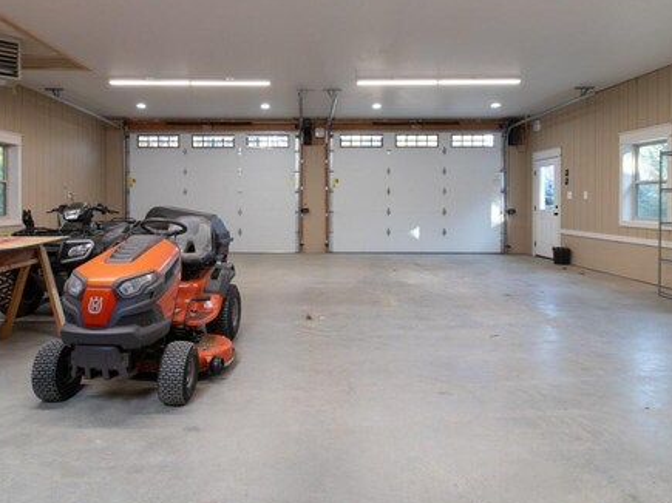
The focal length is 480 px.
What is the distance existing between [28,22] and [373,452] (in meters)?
5.18

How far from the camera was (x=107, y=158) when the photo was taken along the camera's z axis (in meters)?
10.5

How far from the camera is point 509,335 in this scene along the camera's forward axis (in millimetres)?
4412

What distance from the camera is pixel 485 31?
5.29m

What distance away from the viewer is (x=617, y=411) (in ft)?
9.40

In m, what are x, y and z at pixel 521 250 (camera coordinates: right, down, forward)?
(4.12, -0.03, 11.37)

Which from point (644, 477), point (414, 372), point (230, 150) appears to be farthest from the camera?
point (230, 150)

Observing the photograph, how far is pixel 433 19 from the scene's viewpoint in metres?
4.87

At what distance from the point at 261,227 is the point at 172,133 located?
9.83 feet

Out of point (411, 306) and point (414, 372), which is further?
point (411, 306)

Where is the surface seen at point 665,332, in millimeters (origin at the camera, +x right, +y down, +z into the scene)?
(2892, 713, 4647)

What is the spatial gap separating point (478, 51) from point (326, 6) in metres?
2.36

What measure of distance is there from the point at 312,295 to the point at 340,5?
3.32 metres

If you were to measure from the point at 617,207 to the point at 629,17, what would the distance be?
11.9ft

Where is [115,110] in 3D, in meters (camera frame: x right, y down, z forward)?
(-4.45, -2.84, 9.14)

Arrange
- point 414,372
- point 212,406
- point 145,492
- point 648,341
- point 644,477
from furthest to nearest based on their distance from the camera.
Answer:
point 648,341 → point 414,372 → point 212,406 → point 644,477 → point 145,492

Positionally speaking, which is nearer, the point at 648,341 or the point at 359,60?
the point at 648,341

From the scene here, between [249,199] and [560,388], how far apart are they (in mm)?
8651

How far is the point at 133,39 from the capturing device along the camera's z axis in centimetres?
513

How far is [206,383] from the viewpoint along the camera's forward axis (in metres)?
3.03

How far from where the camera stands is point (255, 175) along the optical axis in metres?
10.8

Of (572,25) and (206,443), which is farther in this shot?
(572,25)

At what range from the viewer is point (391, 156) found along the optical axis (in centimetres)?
1106
